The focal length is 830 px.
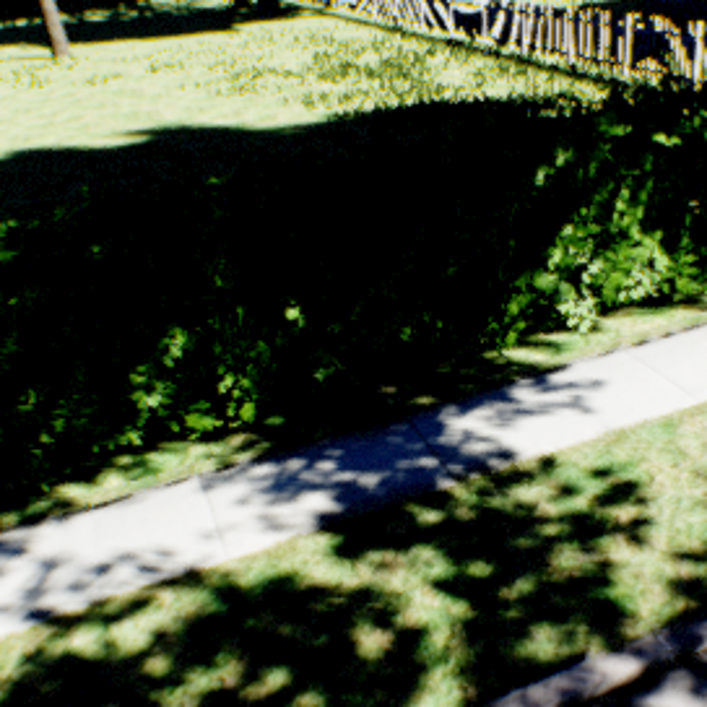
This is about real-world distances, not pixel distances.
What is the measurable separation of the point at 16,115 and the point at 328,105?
9137 millimetres

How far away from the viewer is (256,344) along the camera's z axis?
725 cm

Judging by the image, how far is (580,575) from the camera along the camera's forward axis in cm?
513

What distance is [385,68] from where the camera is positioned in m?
23.3

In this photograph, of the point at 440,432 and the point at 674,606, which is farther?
the point at 440,432

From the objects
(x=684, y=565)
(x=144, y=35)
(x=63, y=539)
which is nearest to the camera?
(x=684, y=565)

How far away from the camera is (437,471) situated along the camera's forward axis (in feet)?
21.0

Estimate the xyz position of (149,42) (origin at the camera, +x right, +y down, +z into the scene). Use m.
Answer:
(-7.95, -12.34, 35.80)

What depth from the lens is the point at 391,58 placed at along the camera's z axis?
25046 mm

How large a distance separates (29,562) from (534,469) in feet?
12.3

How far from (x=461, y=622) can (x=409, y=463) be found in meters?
1.79

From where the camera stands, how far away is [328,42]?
30.1m

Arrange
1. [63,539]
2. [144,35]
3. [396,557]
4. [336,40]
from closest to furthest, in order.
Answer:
[396,557]
[63,539]
[336,40]
[144,35]

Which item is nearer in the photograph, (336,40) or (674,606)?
(674,606)

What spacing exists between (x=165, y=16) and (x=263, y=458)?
43.5 metres

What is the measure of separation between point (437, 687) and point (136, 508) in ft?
9.95

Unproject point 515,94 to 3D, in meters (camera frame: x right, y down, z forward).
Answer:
(3.75, -5.77, 18.93)

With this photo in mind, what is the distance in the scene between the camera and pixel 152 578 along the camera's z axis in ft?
19.1

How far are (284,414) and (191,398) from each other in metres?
0.87

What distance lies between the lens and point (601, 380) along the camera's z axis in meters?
7.24

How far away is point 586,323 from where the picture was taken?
7.88m

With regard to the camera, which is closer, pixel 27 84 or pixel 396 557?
pixel 396 557

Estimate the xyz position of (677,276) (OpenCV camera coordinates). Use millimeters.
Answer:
(3282, -759, 8133)
